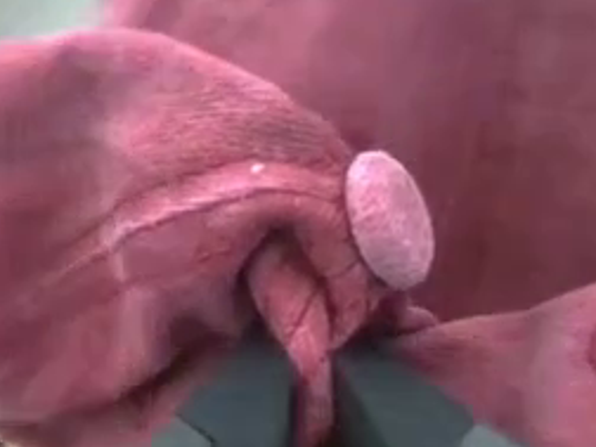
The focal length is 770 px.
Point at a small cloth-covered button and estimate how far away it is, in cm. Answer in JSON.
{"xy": [389, 218], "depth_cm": 10.1}
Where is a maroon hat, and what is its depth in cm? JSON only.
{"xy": [178, 268], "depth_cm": 10.6}
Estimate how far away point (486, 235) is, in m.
0.149
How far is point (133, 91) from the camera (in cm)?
11.0
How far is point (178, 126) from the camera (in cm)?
10.8
